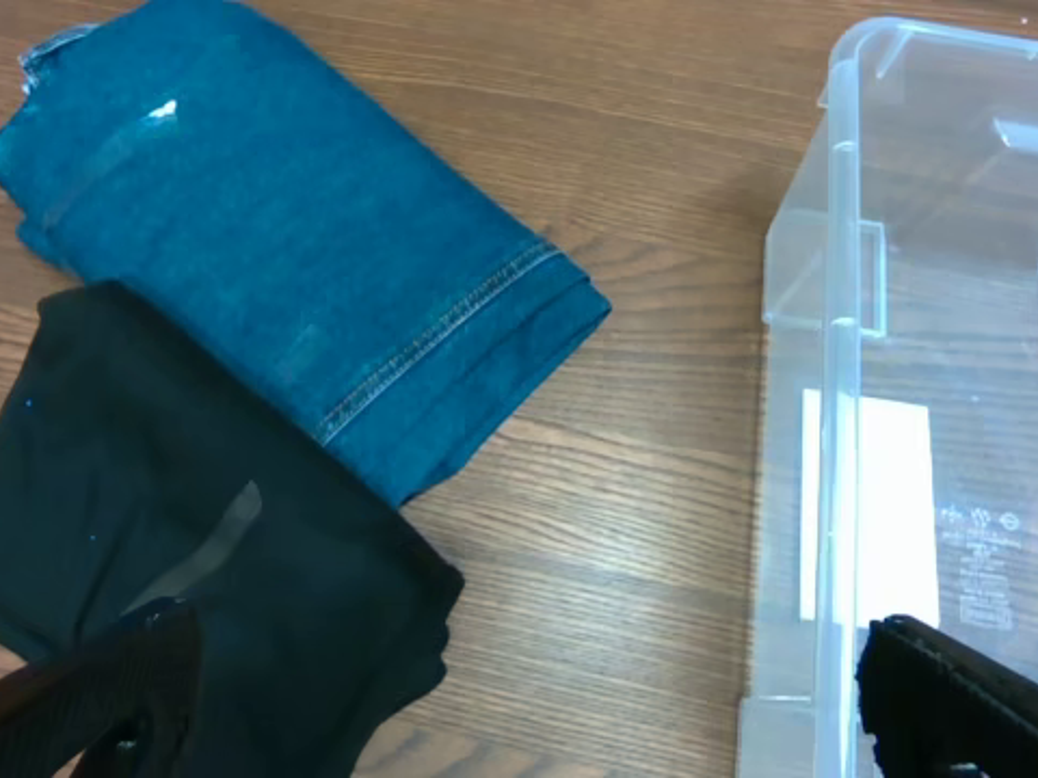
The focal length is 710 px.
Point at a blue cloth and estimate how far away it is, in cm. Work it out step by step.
Location: (219, 182)
Opposite edges: (42, 45), (505, 419)
Span in pixels = √((505 − 42)² + (419 − 45)²) = 595 px
Real span ≈ 31.5 cm
Distance from the camera = focal length × real span ÷ span in pixels = 710 × 31.5 ÷ 595 = 37.6 cm
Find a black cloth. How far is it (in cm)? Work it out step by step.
Location: (141, 489)
Opposite edges: (0, 415), (382, 720)
Span in pixels = √((382 − 0)² + (720 − 415)²) = 489 px
Real span ≈ 22.6 cm
Distance from the camera = focal length × real span ÷ span in pixels = 710 × 22.6 ÷ 489 = 32.8 cm
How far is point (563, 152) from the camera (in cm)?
44.1
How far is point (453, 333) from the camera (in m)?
0.348
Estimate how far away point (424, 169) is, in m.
0.381
